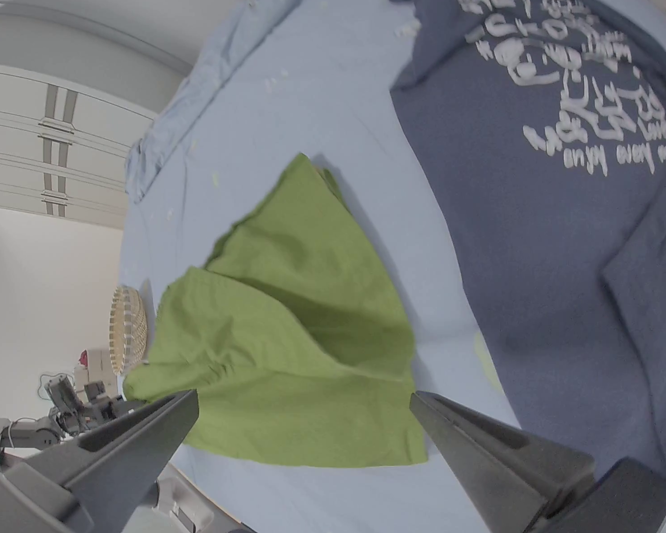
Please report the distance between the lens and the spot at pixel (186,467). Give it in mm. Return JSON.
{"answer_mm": 301}
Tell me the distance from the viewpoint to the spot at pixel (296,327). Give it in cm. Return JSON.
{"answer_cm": 17.9}
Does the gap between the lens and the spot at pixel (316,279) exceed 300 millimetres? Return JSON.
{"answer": false}
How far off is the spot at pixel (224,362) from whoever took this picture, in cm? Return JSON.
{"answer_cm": 23.0}
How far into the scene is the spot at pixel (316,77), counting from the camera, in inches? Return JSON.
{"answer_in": 10.4}
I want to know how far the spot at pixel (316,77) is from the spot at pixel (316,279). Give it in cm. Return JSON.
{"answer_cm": 27.5}
